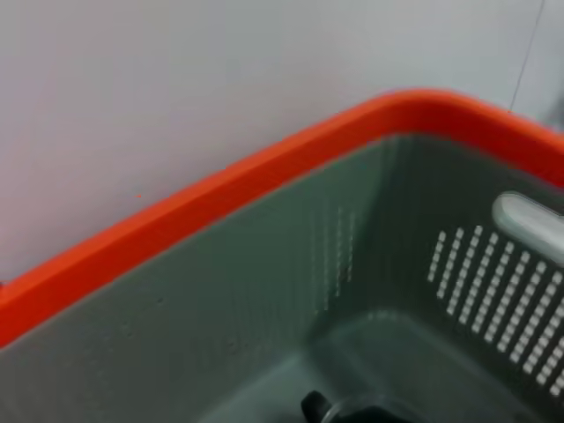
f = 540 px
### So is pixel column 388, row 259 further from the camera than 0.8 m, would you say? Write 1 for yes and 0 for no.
0

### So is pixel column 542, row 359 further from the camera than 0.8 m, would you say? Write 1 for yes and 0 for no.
0

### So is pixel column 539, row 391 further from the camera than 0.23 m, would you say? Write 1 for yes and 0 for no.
1

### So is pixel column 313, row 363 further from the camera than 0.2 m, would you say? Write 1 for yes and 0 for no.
1

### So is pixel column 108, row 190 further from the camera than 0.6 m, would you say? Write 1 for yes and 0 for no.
0

